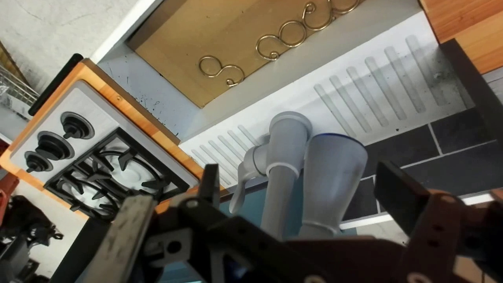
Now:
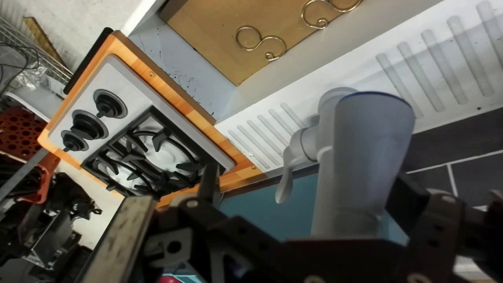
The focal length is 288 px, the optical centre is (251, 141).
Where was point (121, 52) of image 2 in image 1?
[90, 77]
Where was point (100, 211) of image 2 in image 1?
[61, 236]
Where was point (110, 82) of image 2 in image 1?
[78, 105]
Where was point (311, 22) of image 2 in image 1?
[264, 54]
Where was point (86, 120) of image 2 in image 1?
[52, 141]
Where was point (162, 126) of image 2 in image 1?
[128, 146]
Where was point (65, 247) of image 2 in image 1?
[19, 277]
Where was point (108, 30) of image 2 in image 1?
[77, 56]
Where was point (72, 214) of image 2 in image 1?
[29, 241]
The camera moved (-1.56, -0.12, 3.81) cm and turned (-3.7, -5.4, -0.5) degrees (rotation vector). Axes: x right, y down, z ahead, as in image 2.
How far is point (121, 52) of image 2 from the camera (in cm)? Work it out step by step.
In image 1: (90, 77)
Lens distortion: small
Corrected for the turn = (90, 77) rotated by (3.7, 5.4, 0.5) degrees = (122, 59)
Disparity in y = 59 − 52 = 7 px, too small to triangulate
Depth ≈ 35.1 cm
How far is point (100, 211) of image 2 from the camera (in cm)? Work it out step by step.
In image 1: (61, 236)
Lens distortion: small
Corrected for the turn = (61, 236) rotated by (3.7, 5.4, 0.5) degrees = (100, 210)
Disparity in y = 210 − 211 = -1 px, too small to triangulate
Depth ≈ 246.0 cm
